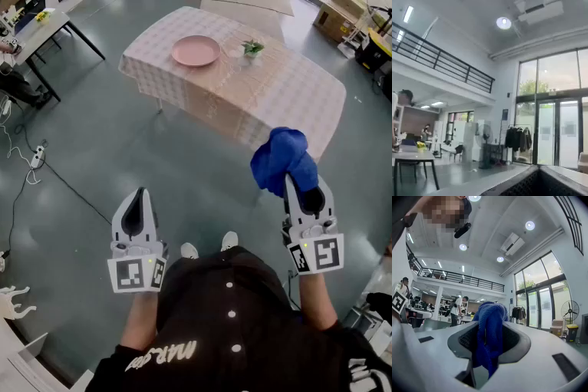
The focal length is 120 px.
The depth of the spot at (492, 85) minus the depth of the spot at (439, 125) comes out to -91cm.
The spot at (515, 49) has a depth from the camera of 501cm.
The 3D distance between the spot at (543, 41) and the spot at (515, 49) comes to 129cm.
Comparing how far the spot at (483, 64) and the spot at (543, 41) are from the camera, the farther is the spot at (483, 64).
